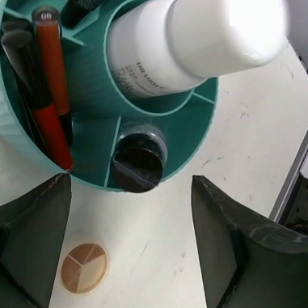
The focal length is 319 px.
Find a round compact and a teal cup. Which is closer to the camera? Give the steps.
Round compact: at (84, 268), depth ≈ 25.9 cm
Teal cup: at (10, 111), depth ≈ 14.7 cm
Compare the depths: 14.7 < 25.9
Closer: teal cup
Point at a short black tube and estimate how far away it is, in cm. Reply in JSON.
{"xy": [137, 161], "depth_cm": 17.6}
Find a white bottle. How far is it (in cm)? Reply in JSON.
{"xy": [188, 38], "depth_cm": 11.5}
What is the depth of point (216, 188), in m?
0.12
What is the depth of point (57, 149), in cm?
19.0
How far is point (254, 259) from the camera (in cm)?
6.5
